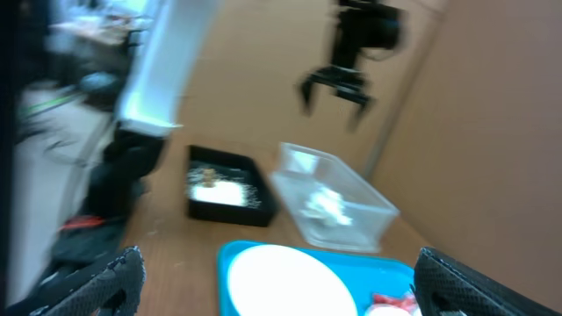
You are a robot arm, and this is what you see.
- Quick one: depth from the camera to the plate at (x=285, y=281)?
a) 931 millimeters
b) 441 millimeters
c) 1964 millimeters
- b
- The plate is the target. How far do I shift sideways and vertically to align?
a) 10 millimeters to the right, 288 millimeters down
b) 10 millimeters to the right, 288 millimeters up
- a
